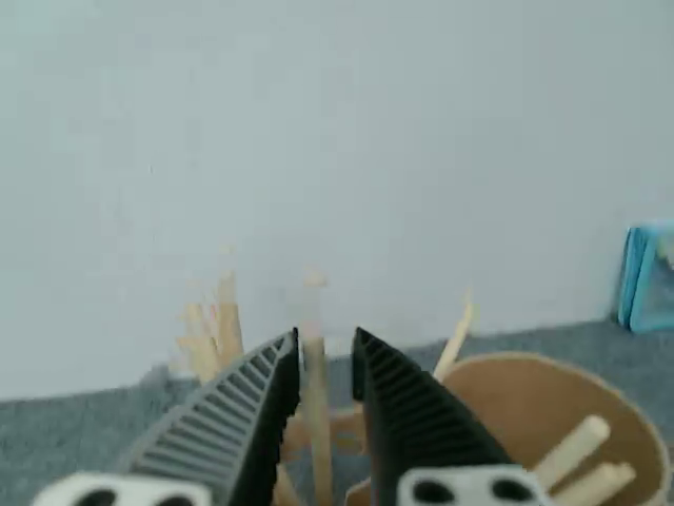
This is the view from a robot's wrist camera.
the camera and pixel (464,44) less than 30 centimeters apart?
no
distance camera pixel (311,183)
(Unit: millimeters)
approximately 381 millimeters
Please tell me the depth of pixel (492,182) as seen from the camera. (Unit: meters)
approximately 0.425 meters
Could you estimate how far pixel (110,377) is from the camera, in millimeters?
approximately 432 millimeters
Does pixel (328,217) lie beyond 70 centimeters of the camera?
no
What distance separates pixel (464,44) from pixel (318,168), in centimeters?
approximately 14.2 centimeters
